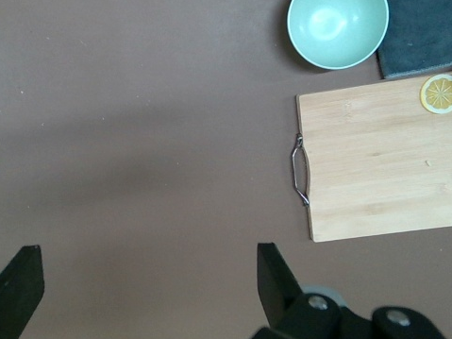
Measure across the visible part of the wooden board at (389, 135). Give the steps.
Actual span ≈ 23.3 cm
Edge pixels: (383, 82), (400, 230)
Span in pixels = √((400 - 383)² + (230 - 82)²) = 149 px
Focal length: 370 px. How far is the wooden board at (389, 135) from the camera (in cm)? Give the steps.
Distance from the camera = focal length · actual span / span in pixels = 370 · 23.3 / 149 = 57.9 cm
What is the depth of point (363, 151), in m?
0.548
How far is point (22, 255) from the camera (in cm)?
13.7
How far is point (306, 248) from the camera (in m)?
0.584
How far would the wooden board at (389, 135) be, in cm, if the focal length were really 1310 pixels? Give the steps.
Distance from the camera = focal length · actual span / span in pixels = 1310 · 23.3 / 149 = 204.9 cm
